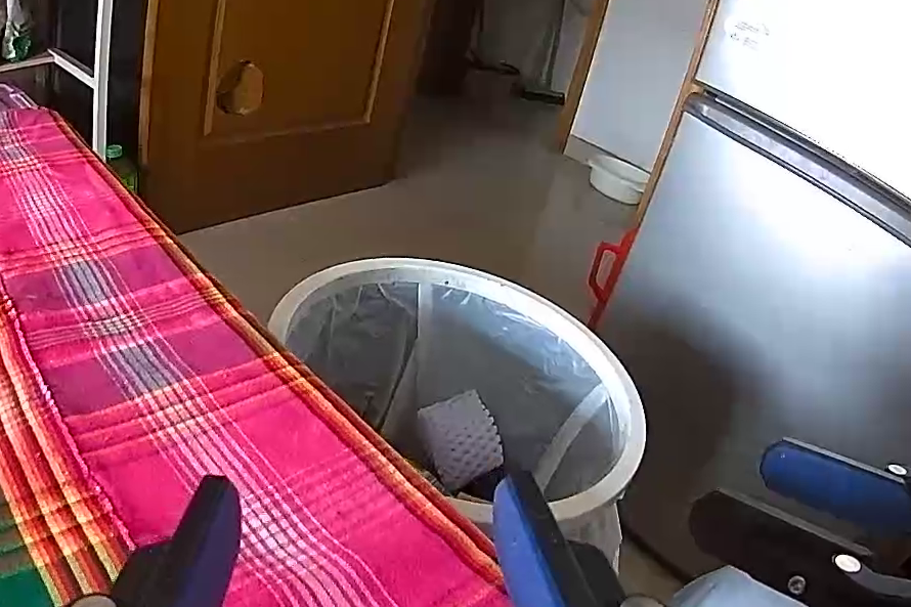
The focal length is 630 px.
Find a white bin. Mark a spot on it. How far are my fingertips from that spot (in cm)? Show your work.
Where the fingertips would meet: pixel (361, 490), depth ≈ 13.1 cm
White bin: pixel (398, 336), depth ≈ 48.2 cm
Forward = object depth - fingertip depth = 48.2 - 13.1 = 35.1 cm
Right of the fingertips ≈ 2.8 cm
Down from the fingertips ≈ -2.7 cm
Straight-line distance = √(forward² + right² + down²) = √(35.1² + 2.8² + (-2.7)²) = 35.3 cm
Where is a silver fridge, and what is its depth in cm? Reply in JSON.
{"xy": [875, 160], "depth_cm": 48.3}
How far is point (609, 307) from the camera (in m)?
0.792
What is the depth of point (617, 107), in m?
2.282
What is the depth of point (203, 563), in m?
0.090
